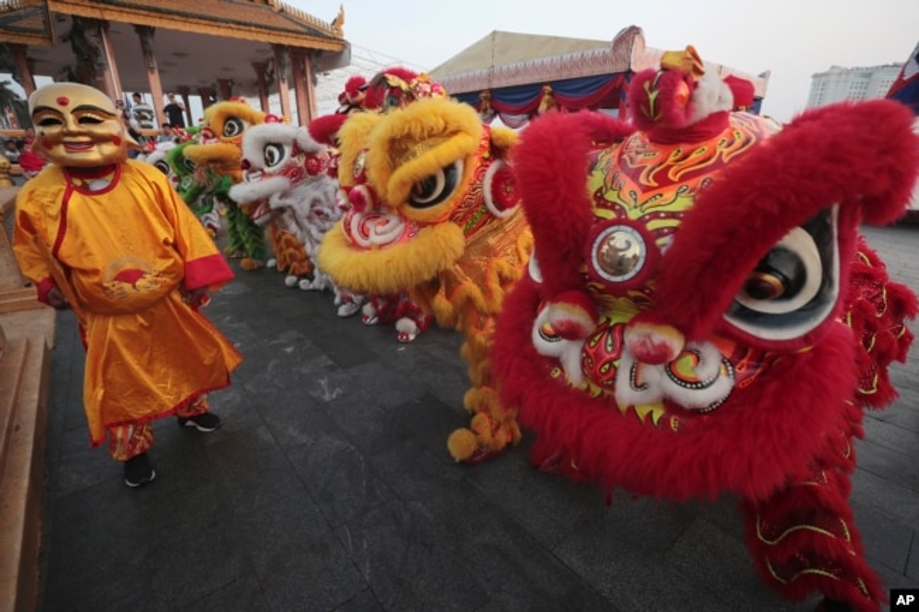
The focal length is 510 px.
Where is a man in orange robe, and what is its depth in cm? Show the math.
Pixel: (120, 276)
Opposite edges: (61, 84), (154, 477)
Apparent size = √((154 − 61)² + (477 − 84)²) = 404 px
True size ≈ 155.1 cm
Depth = focal length × true size / apparent size = 510 × 155.1 / 404 = 195.8 cm
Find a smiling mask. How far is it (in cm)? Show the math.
Pixel: (78, 126)
Opposite edges: (30, 96), (126, 157)
Apparent size = √((126 − 30)² + (157 − 96)²) = 114 px
True size ≈ 39.9 cm
Depth = focal length × true size / apparent size = 510 × 39.9 / 114 = 178.5 cm
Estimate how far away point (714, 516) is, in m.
1.908
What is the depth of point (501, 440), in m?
2.177
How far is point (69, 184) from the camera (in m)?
1.857
